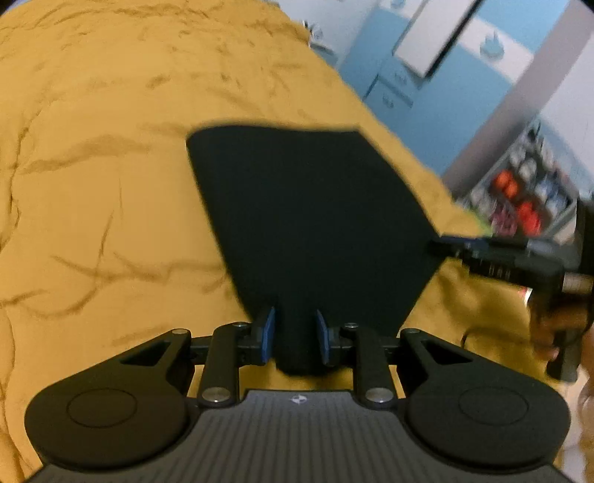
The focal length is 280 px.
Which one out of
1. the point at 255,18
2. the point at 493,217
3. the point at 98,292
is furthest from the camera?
the point at 493,217

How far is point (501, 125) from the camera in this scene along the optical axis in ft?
3.32

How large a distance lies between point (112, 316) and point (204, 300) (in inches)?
2.70

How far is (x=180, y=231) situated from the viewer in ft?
0.70

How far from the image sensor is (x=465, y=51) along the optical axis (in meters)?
0.94

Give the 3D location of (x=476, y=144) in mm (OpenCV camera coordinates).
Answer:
(912, -514, 1104)

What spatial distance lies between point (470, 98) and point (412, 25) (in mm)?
684

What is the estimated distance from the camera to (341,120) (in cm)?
48.9

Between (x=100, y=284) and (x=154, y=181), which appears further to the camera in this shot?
(x=154, y=181)

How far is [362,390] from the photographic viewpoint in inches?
2.46

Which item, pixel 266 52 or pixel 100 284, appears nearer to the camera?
pixel 100 284

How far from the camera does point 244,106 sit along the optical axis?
0.38 meters

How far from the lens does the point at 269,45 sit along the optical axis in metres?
0.71

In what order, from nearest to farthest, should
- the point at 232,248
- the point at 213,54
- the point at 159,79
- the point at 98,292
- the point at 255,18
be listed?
the point at 98,292
the point at 232,248
the point at 159,79
the point at 213,54
the point at 255,18

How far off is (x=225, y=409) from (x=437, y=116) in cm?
157.4

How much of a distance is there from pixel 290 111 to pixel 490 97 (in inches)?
44.81

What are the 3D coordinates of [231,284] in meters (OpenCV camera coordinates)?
(-0.049, 0.029, 0.202)

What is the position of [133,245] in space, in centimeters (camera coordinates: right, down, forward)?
(-12.8, 0.0, 19.0)

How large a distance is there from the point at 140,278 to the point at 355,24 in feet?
7.39

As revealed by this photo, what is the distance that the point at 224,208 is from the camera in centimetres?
22.5

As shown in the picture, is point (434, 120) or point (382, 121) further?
point (382, 121)

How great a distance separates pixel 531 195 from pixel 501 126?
386 millimetres

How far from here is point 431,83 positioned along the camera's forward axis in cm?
119.6
